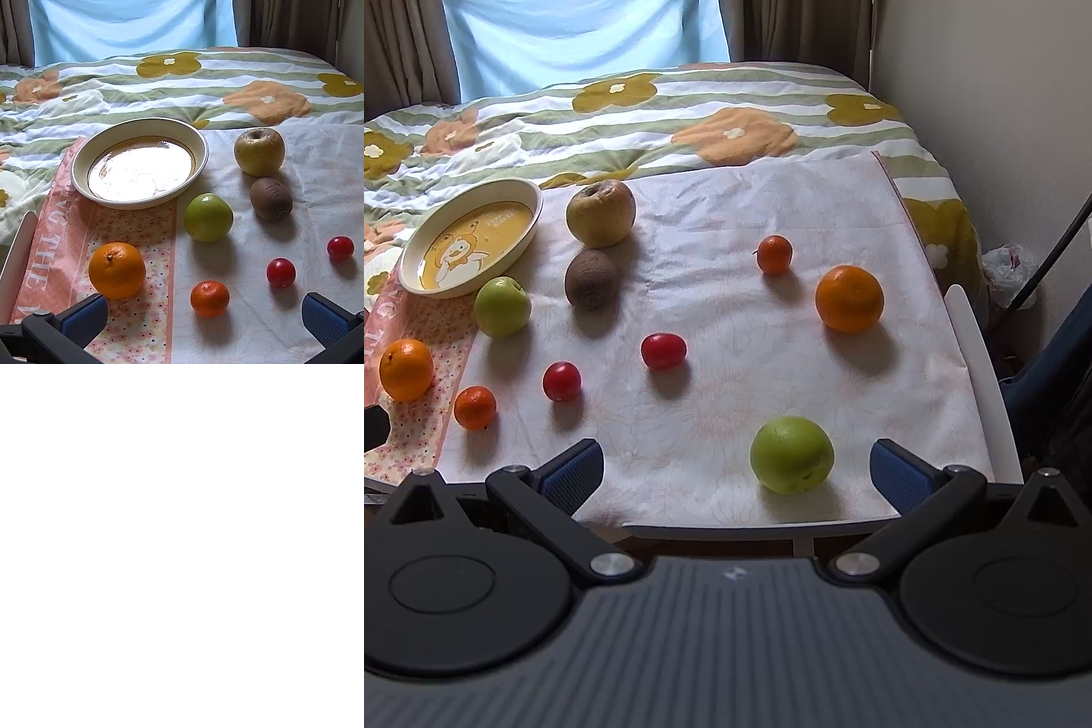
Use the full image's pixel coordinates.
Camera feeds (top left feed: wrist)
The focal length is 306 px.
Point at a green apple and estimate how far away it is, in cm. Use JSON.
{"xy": [209, 217], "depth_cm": 33.9}
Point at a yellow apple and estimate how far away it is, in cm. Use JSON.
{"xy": [259, 150], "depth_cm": 40.0}
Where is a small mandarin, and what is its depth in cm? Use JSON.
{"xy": [210, 299], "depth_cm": 29.0}
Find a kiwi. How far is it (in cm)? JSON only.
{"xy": [271, 199], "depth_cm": 36.8}
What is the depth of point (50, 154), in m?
0.828
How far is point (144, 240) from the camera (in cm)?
37.2
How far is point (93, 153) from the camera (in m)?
0.459
